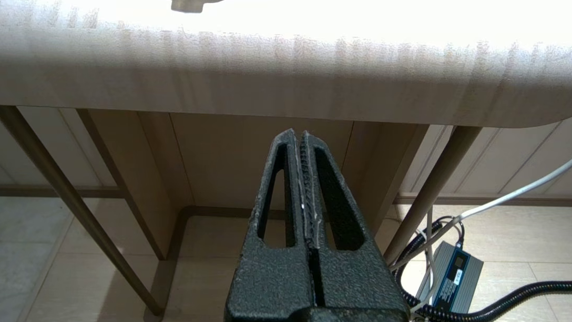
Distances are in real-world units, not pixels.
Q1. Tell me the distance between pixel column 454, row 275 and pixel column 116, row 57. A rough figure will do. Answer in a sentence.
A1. Going straight from pixel column 454, row 275 to pixel column 116, row 57 covers 33 inches.

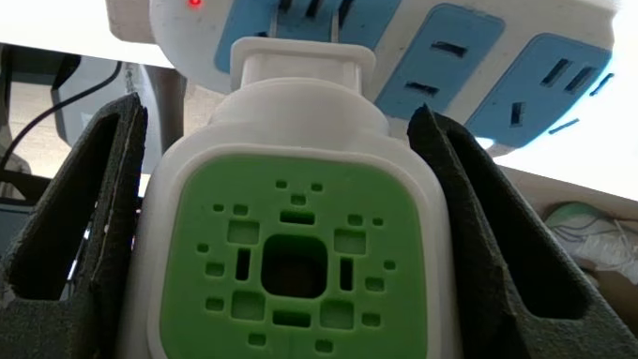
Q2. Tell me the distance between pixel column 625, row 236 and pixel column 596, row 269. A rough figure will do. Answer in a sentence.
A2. Going straight from pixel column 625, row 236 to pixel column 596, row 269 covers 3 inches.

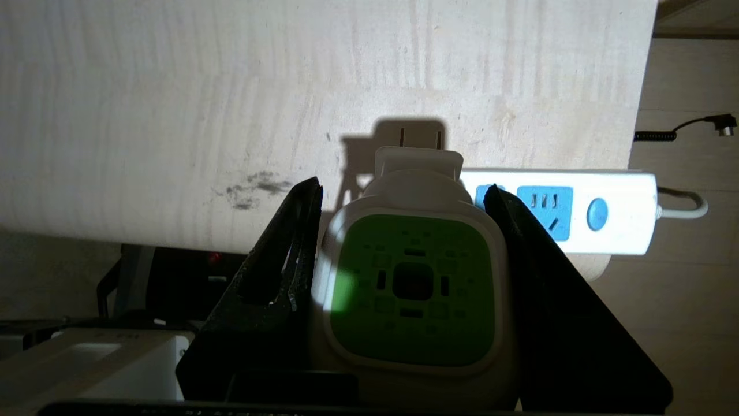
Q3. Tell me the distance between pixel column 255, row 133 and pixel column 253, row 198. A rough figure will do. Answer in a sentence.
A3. Going straight from pixel column 255, row 133 to pixel column 253, row 198 covers 2 inches.

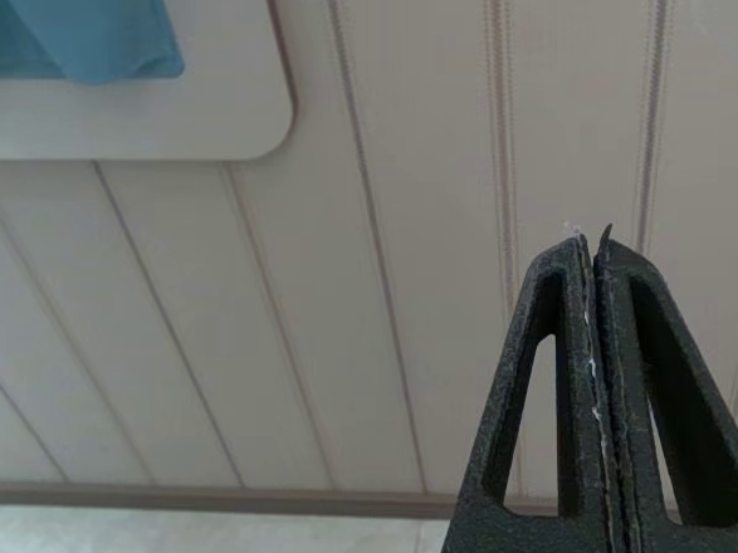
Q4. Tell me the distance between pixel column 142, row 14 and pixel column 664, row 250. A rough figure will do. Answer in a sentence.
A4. Going straight from pixel column 142, row 14 to pixel column 664, row 250 covers 18 inches.

